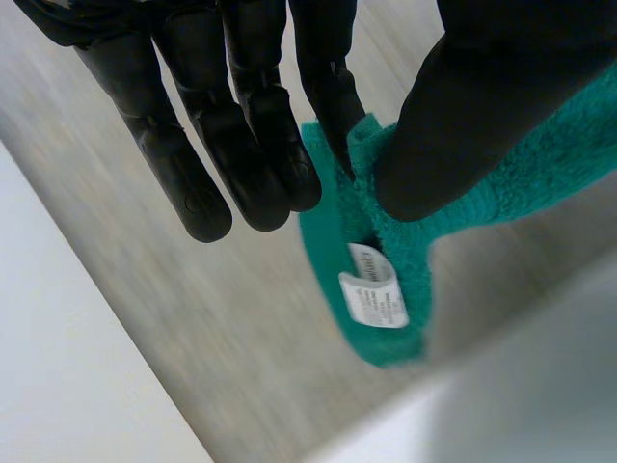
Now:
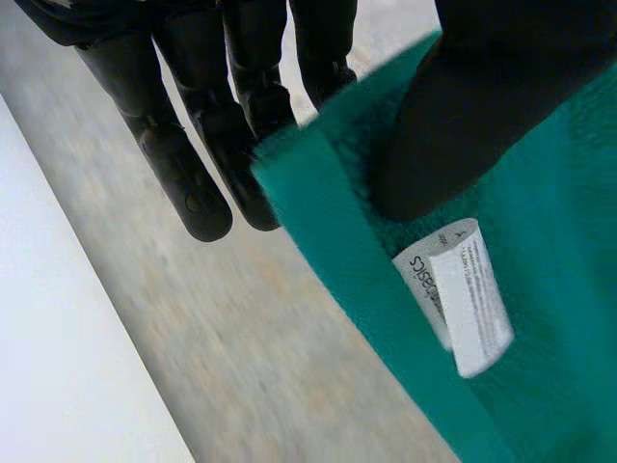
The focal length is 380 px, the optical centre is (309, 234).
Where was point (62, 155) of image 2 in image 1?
out of view
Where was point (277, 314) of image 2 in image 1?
hidden
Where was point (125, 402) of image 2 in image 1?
[10, 210]
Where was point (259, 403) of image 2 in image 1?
[138, 220]
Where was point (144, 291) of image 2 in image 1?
[23, 113]
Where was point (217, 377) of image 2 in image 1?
[100, 197]
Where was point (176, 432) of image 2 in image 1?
[63, 239]
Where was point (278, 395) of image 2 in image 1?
[154, 214]
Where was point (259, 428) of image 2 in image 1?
[137, 239]
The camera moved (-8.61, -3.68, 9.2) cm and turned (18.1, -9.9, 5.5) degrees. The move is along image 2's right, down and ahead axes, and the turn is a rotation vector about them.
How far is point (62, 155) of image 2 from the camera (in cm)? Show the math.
Same point in image 1: out of view, so can't triangulate
Depth by eye ≈ 69.3 cm
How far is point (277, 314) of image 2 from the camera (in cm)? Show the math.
Same point in image 1: hidden, so can't triangulate
Depth by eye ≈ 52.2 cm
